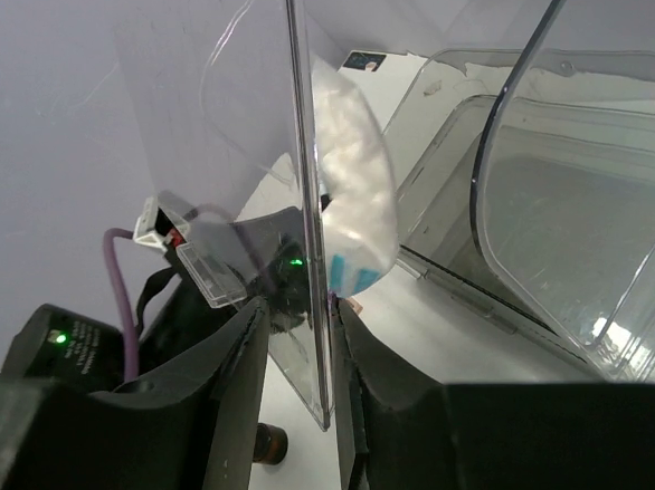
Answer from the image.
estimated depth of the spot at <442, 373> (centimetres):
44.0
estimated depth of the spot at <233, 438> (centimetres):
8.4
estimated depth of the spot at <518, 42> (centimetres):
51.8
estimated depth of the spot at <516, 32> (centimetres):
50.3
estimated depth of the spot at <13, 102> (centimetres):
64.6
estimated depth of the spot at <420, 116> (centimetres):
42.1
